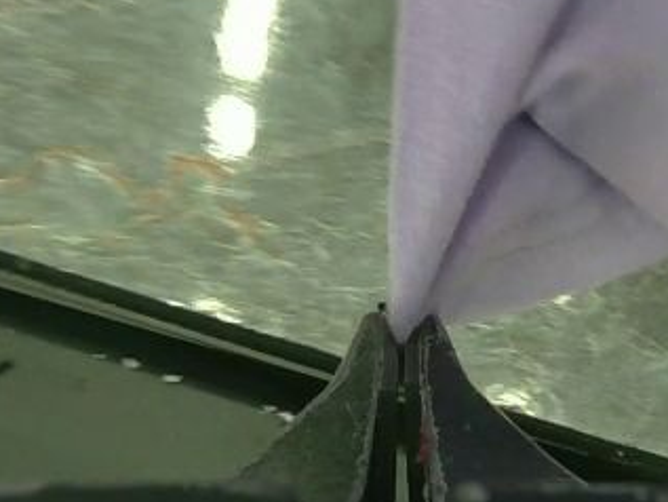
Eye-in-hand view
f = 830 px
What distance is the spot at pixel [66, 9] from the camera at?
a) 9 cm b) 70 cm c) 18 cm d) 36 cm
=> c) 18 cm
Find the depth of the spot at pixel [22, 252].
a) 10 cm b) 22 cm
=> b) 22 cm
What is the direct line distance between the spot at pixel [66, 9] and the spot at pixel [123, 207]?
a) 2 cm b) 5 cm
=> b) 5 cm
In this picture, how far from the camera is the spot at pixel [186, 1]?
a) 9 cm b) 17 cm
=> b) 17 cm
